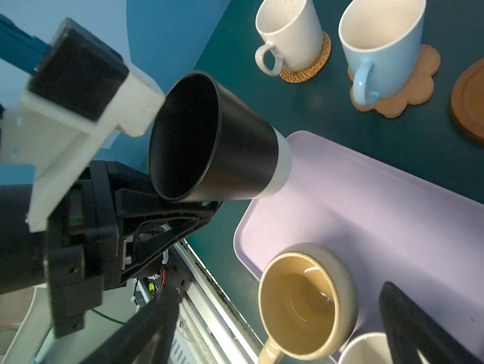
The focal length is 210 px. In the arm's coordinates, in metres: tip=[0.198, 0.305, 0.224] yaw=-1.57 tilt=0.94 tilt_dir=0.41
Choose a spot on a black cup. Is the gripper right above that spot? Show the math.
Black cup: pixel (232, 147)
Spot straight below the gripper: (338, 276)
Offset right in the image ≈ -0.030 m
Offset up in the image ≈ 0.079 m
Image right, in the arm's axes = (cos(yaw), sin(yaw)) = (cos(-1.57), sin(-1.57)) = (0.001, -1.000)
Image up, in the arm's axes = (-sin(yaw), cos(yaw)) = (1.000, 0.001)
Move = offset right · image right + offset up · image up = -0.030 · (0.001, -1.000) + 0.079 · (1.000, 0.001) = (0.079, 0.030) m
Target = tip + move = (0.198, 0.305) + (0.079, 0.030) = (0.277, 0.335) m
Length of the move = √(0.079² + 0.030²) = 0.085 m
Lined up (within 0.02 m)? 0.085 ≥ 0.02, so no
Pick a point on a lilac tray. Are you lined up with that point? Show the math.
Lilac tray: pixel (429, 229)
Spot straight below the gripper: (338, 276)
Offset right in the image ≈ 0.089 m
Offset up in the image ≈ 0.044 m
Image right, in the arm's axes = (cos(yaw), sin(yaw)) = (cos(-1.57), sin(-1.57)) = (0.001, -1.000)
Image up, in the arm's axes = (-sin(yaw), cos(yaw)) = (1.000, 0.001)
Move = offset right · image right + offset up · image up = 0.089 · (0.001, -1.000) + 0.044 · (1.000, 0.001) = (0.044, -0.089) m
Target = tip + move = (0.198, 0.305) + (0.044, -0.089) = (0.242, 0.216) m
Length of the move = √(0.044² + (-0.089)²) = 0.099 m
Lined up (within 0.02 m)? 0.099 ≥ 0.02, so no
